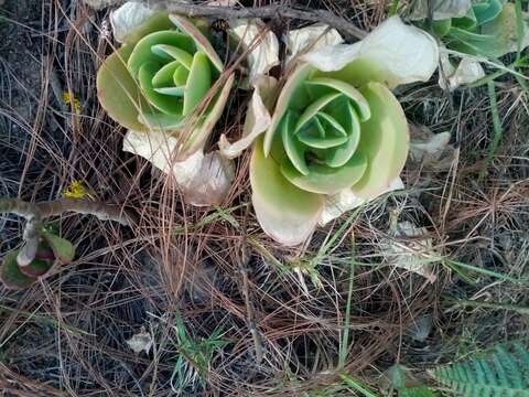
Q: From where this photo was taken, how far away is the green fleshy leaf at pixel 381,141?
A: 26.2 inches.
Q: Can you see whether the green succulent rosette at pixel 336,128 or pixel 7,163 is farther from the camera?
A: Pixel 7,163.
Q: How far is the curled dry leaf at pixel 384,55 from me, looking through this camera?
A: 25.5 inches.
